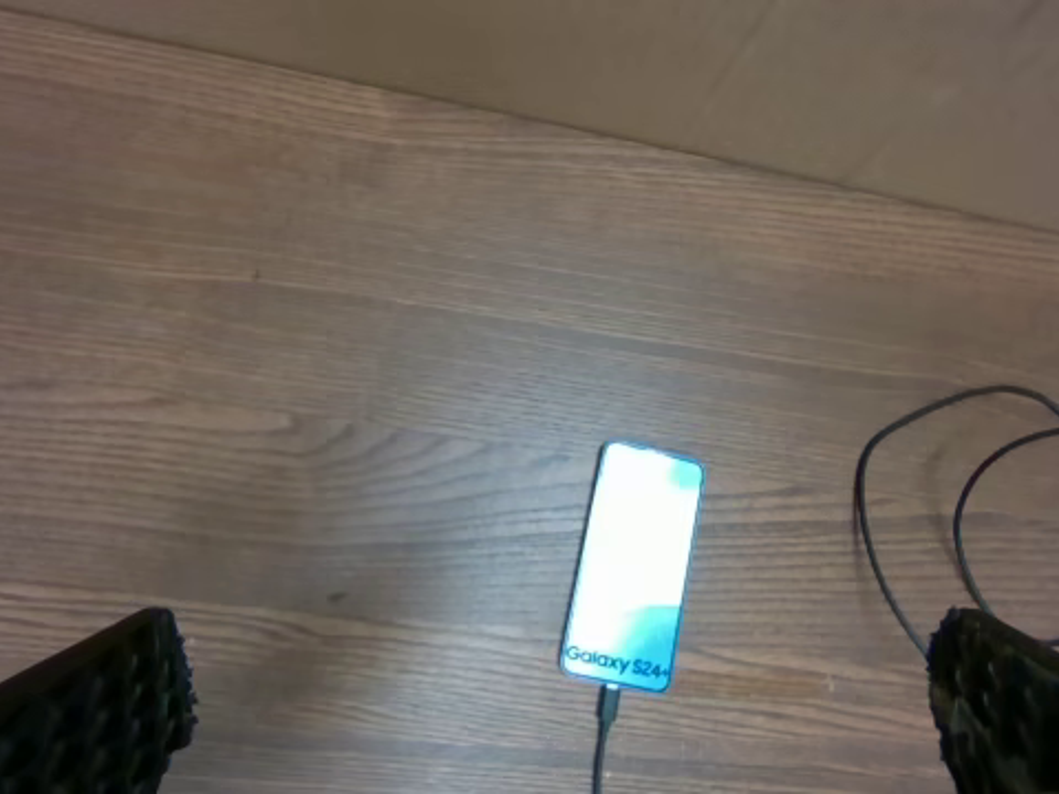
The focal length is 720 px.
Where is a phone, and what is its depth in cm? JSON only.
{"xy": [638, 539], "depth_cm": 49.1}
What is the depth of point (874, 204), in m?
0.602
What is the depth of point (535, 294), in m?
0.522
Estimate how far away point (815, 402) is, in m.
0.549
